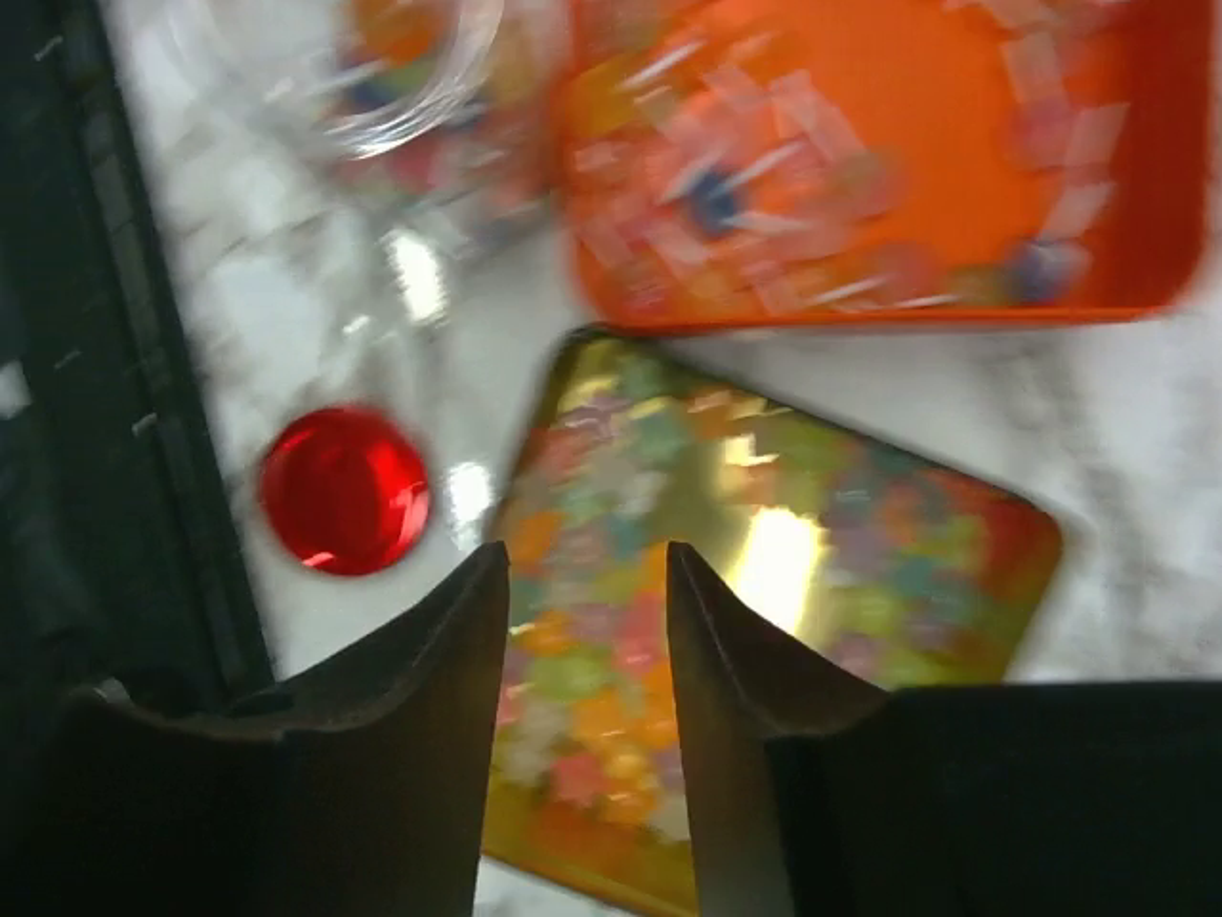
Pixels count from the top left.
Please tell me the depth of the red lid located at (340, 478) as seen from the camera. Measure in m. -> Approximately 0.276 m
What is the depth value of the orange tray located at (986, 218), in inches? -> Approximately 10.0 in
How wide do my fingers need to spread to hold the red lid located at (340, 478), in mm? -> Approximately 64 mm
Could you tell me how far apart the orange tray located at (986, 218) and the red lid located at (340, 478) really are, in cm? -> Approximately 24.6 cm
